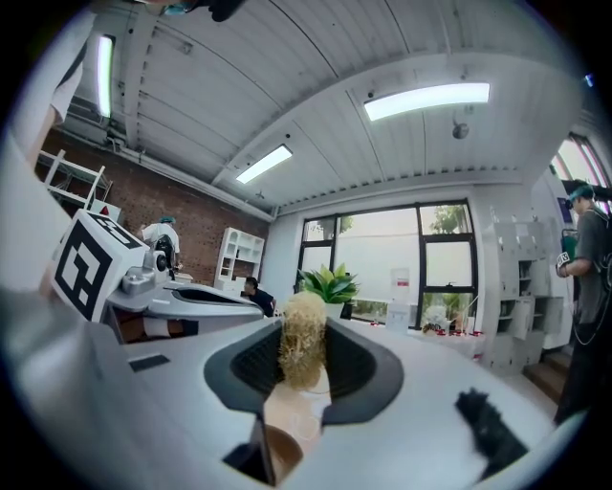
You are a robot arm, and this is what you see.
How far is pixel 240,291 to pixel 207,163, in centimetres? About 273.1 cm.
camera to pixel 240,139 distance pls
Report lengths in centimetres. Pixel 240,139 sits about 177.9 cm away.
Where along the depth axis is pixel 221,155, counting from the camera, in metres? I'd estimate 2.090 m.
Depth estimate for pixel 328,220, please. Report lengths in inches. Depth: 131.8 in.
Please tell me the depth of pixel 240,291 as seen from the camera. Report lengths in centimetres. Close to 288.5 cm.
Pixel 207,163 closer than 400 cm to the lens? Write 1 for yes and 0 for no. 1
